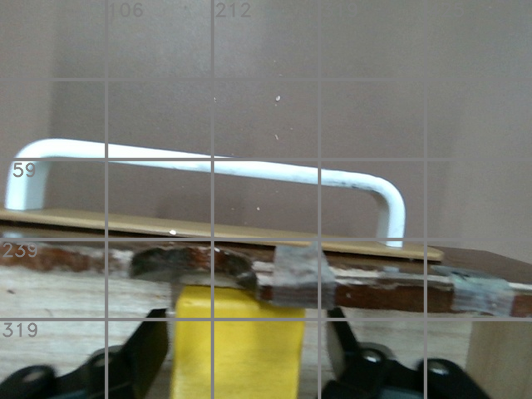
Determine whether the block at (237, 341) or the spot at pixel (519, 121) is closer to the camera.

The block at (237, 341)

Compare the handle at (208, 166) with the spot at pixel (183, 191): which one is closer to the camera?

The handle at (208, 166)

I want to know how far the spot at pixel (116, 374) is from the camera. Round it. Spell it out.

Four inches

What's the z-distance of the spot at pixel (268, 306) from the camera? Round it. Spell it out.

Five inches

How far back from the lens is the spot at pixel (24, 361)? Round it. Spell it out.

Six inches

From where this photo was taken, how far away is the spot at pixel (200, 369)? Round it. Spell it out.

Five inches

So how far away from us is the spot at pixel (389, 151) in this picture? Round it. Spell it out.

Eleven inches

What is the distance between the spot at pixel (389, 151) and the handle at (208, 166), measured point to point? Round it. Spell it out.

Eight inches

